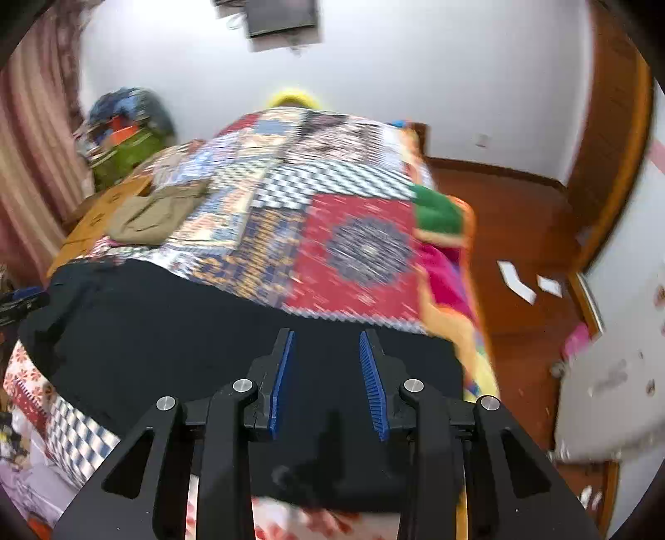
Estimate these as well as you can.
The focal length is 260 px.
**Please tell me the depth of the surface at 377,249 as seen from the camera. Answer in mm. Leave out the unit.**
344

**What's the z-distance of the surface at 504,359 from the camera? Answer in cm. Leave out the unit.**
71.1

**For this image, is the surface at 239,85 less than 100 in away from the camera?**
yes

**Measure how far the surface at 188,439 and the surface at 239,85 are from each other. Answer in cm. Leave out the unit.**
175.3

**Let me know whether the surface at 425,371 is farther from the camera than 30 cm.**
no

